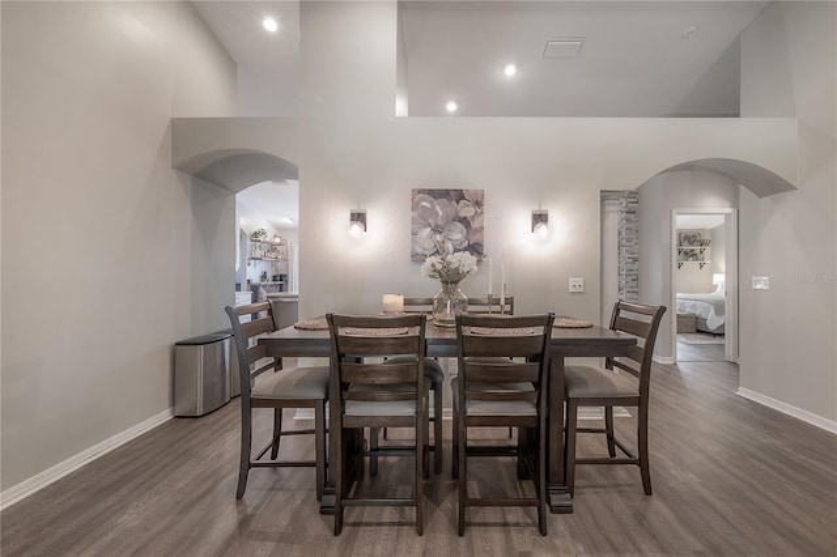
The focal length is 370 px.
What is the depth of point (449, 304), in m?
2.43
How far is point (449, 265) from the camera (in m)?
2.28
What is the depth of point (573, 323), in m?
2.33
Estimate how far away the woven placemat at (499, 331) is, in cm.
197.1
